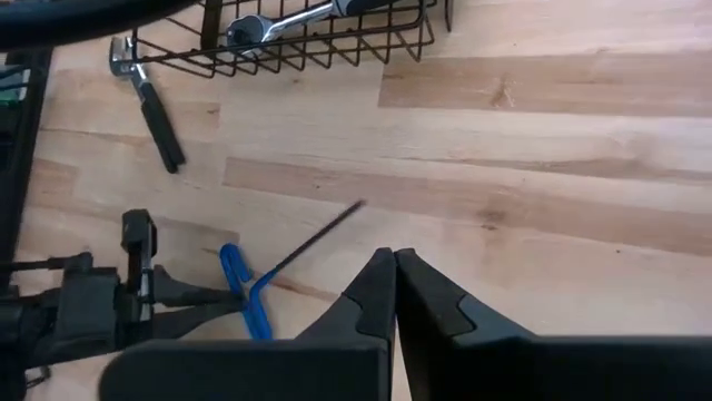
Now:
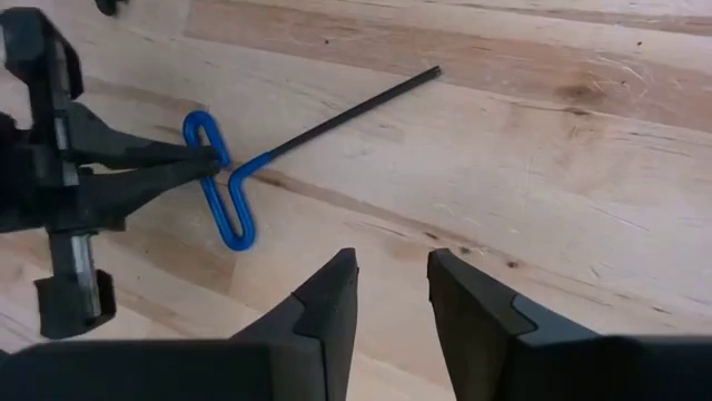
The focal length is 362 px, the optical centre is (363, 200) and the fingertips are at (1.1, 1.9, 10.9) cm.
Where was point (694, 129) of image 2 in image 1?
[568, 235]
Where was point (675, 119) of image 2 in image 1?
[555, 229]
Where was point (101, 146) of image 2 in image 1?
[168, 292]
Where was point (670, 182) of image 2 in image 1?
[559, 273]
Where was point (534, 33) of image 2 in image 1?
[455, 176]
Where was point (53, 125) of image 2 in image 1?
[141, 279]
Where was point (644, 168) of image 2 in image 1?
[540, 264]
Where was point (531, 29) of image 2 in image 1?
[453, 173]
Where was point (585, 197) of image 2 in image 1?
[504, 287]
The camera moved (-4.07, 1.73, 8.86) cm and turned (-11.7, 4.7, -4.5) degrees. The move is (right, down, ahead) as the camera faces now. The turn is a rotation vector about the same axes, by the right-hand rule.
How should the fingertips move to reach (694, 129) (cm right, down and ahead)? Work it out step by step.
Match in image 1: (568, 235)
Lens distortion: small
Without the rotation = (568, 235) rotated by (11.7, -4.7, 4.5) degrees = (530, 175)
Disparity in x = 530 − 694 = -164 px
Pixels from centre = 530 − 363 = 167 px
Depth = (focal length × move right − pixels from centre × move ahead) ÷ disparity = (362 × (-4.07) − 167 × 8.86) ÷ (-164) = (-1473.34 − 1479.62) ÷ (-164) = -2952.96 ÷ (-164) = 18.0 cm
Right of the camera ≈ 16.7 cm
Down from the camera ≈ -3.6 cm
Offset = (right, down, depth) − fingertips = (16.7, -3.6, 18.0) − (1.1, 1.9, 10.9) = (15.6, -5.5, 7.1) cm
Would closing now pinch that exact spot? no
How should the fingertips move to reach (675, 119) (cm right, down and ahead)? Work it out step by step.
Match in image 1: (555, 229)
Lens distortion: small
Without the rotation = (555, 229) rotated by (11.7, -4.7, 4.5) degrees = (519, 168)
Disparity in x = 519 − 675 = -156 px
Pixels from centre = 519 − 363 = 156 px
Depth = (focal length × move right − pixels from centre × move ahead) ÷ disparity = (362 × (-4.07) − 156 × 8.86) ÷ (-156) = (-1473.34 − 1382.16) ÷ (-156) = -2855.5 ÷ (-156) = 18.3 cm
Right of the camera ≈ 16.0 cm
Down from the camera ≈ -4.1 cm
Offset = (right, down, depth) − fingertips = (16.0, -4.1, 18.3) − (1.1, 1.9, 10.9) = (14.9, -6.0, 7.4) cm
Would closing now pinch that exact spot? no
